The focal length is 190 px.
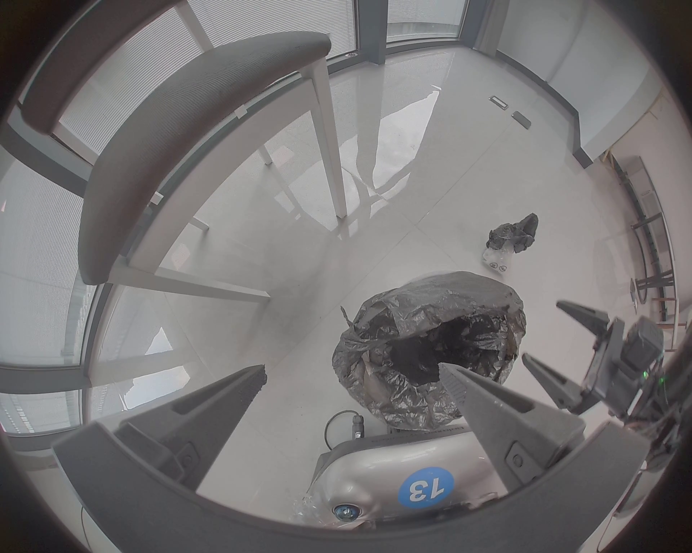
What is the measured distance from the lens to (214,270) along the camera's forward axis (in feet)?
1.76

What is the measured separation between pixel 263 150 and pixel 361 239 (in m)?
0.46

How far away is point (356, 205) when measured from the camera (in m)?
0.54

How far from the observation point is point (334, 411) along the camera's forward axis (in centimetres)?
45.3

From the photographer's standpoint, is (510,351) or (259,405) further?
(259,405)

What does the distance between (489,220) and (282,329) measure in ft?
2.44

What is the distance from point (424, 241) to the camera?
1.689 ft

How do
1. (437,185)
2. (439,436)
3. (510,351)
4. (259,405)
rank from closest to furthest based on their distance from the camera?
(510,351), (439,436), (259,405), (437,185)

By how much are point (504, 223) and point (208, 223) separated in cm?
104.9

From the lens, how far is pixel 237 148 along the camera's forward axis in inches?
6.38

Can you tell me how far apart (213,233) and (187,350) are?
0.42 m

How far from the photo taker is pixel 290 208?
55.5 centimetres

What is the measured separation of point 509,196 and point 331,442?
1029mm

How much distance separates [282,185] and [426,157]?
1.698ft

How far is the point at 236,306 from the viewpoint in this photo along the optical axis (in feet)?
1.69

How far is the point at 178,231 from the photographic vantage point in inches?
6.63

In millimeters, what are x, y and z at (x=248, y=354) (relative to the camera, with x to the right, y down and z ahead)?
(-288, 228, 491)

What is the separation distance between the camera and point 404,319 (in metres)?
0.18

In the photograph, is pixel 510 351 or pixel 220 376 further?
pixel 220 376

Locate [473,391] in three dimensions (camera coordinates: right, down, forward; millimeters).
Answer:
(55, 49, 63)

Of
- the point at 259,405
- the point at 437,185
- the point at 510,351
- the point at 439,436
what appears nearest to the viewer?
the point at 510,351

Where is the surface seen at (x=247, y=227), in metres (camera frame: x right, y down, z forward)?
(-0.318, -0.164, 0.553)
